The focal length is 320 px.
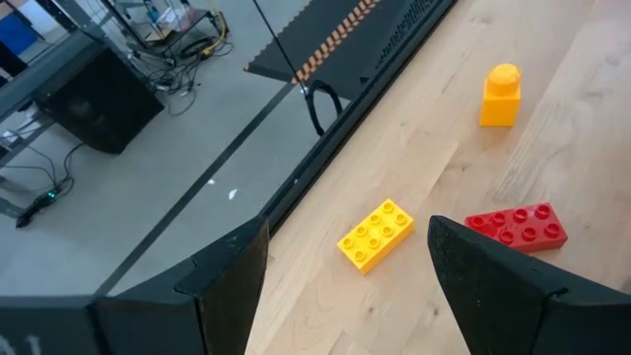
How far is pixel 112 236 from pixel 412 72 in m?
1.74

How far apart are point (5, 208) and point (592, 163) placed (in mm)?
2650

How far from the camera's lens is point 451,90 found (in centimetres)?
36.7

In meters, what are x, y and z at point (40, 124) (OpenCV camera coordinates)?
(-1.853, -0.374, 2.111)

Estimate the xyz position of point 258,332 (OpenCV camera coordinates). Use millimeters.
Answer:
(-52, 134, 280)

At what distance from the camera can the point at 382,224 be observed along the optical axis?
0.928 ft

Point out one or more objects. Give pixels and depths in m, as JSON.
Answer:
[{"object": "yellow block", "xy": [375, 235], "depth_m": 0.279}, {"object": "orange block", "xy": [500, 96], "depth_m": 0.294}, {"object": "red block", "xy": [518, 227], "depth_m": 0.246}]

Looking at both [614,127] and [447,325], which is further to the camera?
[614,127]

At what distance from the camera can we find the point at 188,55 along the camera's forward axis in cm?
235.6

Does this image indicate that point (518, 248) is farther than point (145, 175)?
No

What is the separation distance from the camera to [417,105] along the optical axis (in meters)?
0.37

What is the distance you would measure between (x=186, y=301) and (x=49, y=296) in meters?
2.02

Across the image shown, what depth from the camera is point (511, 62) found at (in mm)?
362

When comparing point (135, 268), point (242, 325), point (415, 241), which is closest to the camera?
point (242, 325)

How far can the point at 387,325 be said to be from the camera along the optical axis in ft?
0.83

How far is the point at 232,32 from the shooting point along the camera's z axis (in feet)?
8.02

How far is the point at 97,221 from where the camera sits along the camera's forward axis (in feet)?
5.64

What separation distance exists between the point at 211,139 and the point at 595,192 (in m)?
1.76
